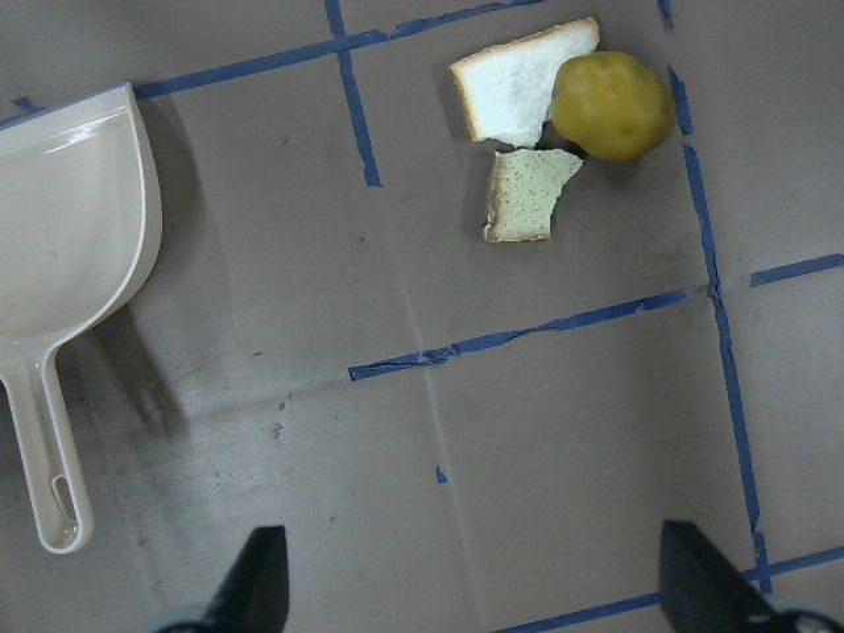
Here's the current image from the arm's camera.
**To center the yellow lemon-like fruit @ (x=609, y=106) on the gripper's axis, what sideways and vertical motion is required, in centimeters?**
right by 10.9 centimeters, up by 16.8 centimeters

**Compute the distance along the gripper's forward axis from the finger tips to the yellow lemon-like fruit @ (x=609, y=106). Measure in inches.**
roughly 10.4 inches

